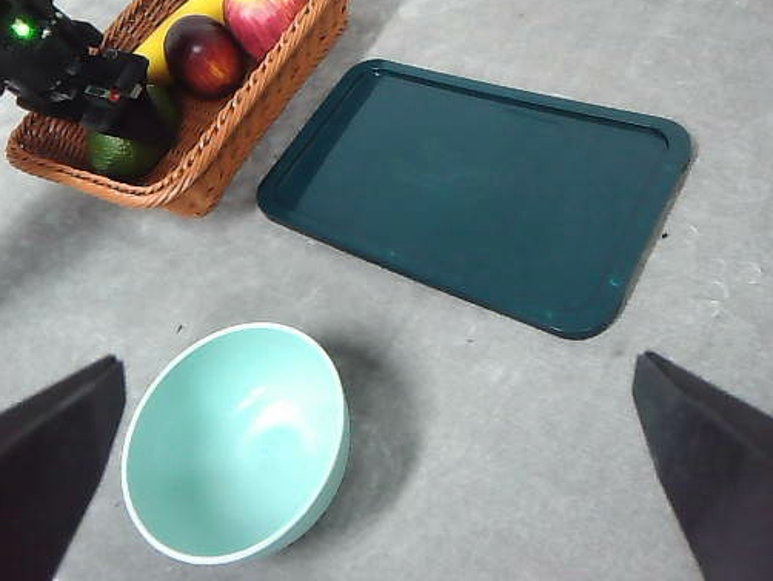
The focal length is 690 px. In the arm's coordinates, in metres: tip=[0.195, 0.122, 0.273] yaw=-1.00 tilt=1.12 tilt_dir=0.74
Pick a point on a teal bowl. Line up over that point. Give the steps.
Teal bowl: at (237, 435)
Spot straight below the gripper: below the picture
Gap right in the picture ~ -0.164 m
Gap up in the picture ~ 0.107 m
Picture right, in the arm's axes = (cos(yaw), sin(yaw)) = (cos(-1.00), sin(-1.00)) = (0.540, -0.841)
Picture up, in the arm's axes = (-sin(yaw), cos(yaw)) = (0.841, 0.540)
Move = gap right * picture right + gap up * picture up = -0.164 * (0.540, -0.841) + 0.107 * (0.841, 0.540) = (0.001, 0.196) m
Goal = tip + move = (0.195, 0.122) + (0.001, 0.196) = (0.196, 0.318) m
Distance to move = sqrt(0.001**2 + 0.196**2) = 0.196 m
Lined up before moving (within 0.02 m)? 0.196 >= 0.02, so no
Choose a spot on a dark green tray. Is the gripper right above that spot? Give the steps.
Dark green tray: at (518, 202)
Spot straight below the gripper: below the picture
Gap right in the picture ~ 0.014 m
Gap up in the picture ~ 0.237 m
Picture right, in the arm's axes = (cos(yaw), sin(yaw)) = (cos(-1.00), sin(-1.00)) = (0.540, -0.841)
Picture up, in the arm's axes = (-sin(yaw), cos(yaw)) = (0.841, 0.540)
Move = gap right * picture right + gap up * picture up = 0.014 * (0.540, -0.841) + 0.237 * (0.841, 0.540) = (0.207, 0.116) m
Goal = tip + move = (0.195, 0.122) + (0.207, 0.116) = (0.402, 0.238) m
Distance to move = sqrt(0.207**2 + 0.116**2) = 0.237 m
Lined up (within 0.02 m)? 0.237 >= 0.02, so no
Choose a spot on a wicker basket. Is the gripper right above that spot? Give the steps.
Wicker basket: at (220, 133)
Spot straight below the gripper: below the picture
Gap right in the picture ~ -0.171 m
Gap up in the picture ~ 0.295 m
Picture right, in the arm's axes = (cos(yaw), sin(yaw)) = (cos(-1.00), sin(-1.00)) = (0.540, -0.841)
Picture up, in the arm's axes = (-sin(yaw), cos(yaw)) = (0.841, 0.540)
Move = gap right * picture right + gap up * picture up = -0.171 * (0.540, -0.841) + 0.295 * (0.841, 0.540) = (0.156, 0.303) m
Goal = tip + move = (0.195, 0.122) + (0.156, 0.303) = (0.351, 0.425) m
Distance to move = sqrt(0.156**2 + 0.303**2) = 0.341 m
Lined up (within 0.02 m)? 0.341 >= 0.02, so no
